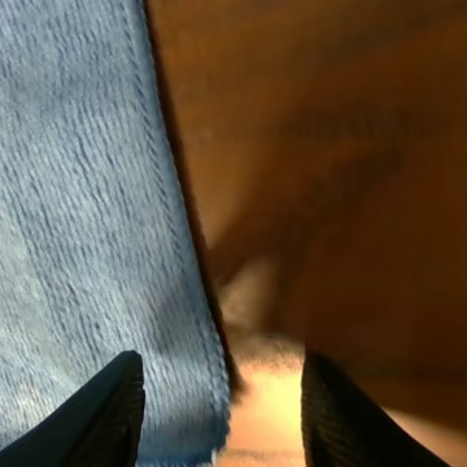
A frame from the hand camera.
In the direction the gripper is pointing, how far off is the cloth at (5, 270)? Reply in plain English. Along the gripper's pointing direction, the cloth at (5, 270) lies ahead of the fingertips by 3 cm.
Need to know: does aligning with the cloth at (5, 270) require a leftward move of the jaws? Yes.
